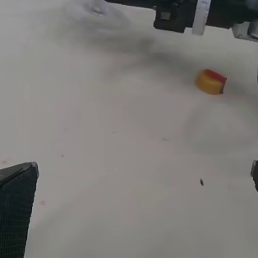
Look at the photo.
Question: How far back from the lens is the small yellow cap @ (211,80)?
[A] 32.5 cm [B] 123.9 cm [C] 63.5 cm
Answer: A

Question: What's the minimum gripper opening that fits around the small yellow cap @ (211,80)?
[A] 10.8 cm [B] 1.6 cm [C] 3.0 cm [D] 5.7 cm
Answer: C

